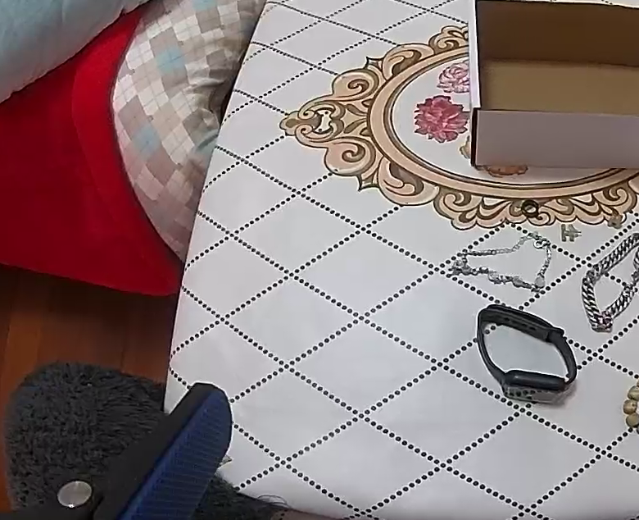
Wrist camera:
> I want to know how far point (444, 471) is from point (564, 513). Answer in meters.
Approximately 0.083 meters.
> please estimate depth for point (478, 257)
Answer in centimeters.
33.7 centimeters or so.
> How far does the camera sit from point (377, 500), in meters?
The camera is 0.296 meters from point (377, 500).
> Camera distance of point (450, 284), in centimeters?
Its depth is about 33.6 centimeters.
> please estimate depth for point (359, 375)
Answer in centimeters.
Estimated at 32.9 centimeters.
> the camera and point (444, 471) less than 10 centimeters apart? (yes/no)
no
